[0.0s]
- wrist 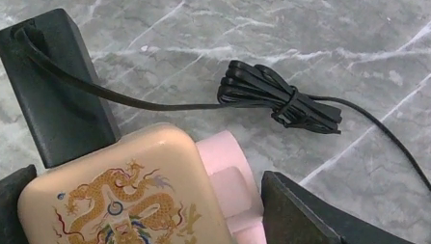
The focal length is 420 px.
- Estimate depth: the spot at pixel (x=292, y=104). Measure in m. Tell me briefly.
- 0.203 m, roughly.
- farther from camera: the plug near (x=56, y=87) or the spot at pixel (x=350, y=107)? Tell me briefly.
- The spot at pixel (x=350, y=107).
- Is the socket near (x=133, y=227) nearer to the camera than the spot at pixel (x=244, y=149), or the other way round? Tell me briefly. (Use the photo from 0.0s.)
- It looks like the socket near (x=133, y=227) is nearer.
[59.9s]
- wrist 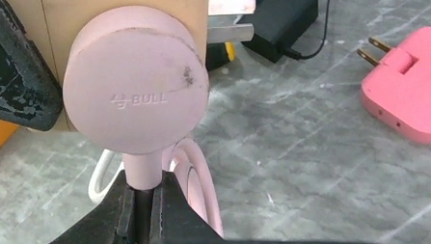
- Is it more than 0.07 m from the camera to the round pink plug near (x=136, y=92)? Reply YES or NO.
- YES
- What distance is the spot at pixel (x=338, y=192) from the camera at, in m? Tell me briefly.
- Depth: 0.261 m.
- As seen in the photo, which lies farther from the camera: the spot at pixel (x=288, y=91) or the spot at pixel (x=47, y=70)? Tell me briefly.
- The spot at pixel (x=288, y=91) is further away.
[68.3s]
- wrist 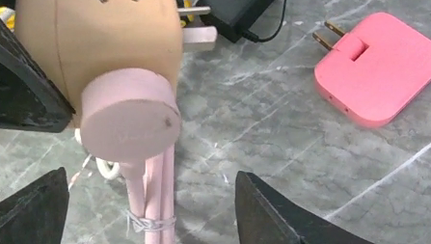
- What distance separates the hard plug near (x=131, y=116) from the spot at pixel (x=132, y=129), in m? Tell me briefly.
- I get 0.006 m.
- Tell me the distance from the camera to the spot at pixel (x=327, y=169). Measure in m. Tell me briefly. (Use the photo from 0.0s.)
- Around 0.216 m.
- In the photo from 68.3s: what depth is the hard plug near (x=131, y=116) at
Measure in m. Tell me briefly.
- Approximately 0.137 m.
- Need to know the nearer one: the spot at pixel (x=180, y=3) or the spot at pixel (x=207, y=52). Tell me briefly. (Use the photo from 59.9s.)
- Pretty sure it's the spot at pixel (x=180, y=3).
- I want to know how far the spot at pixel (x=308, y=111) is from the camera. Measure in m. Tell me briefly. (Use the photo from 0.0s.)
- Estimated at 0.205 m.
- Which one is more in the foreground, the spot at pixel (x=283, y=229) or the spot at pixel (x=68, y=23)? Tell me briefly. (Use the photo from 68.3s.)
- The spot at pixel (x=283, y=229) is closest.
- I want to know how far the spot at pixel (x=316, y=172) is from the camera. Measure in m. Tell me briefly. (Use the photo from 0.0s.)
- Looks like 0.215 m.
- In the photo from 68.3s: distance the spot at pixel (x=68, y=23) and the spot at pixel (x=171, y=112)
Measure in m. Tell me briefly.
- approx 0.046 m
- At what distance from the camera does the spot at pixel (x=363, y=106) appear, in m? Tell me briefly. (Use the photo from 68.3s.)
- Its depth is about 0.265 m.
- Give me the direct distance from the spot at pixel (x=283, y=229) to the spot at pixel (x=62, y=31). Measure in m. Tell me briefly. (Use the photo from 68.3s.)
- ~0.094 m
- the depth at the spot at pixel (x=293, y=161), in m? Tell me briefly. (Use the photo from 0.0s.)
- I'd estimate 0.212 m.
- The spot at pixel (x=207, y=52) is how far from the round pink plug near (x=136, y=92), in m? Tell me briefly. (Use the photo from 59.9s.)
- roughly 0.208 m
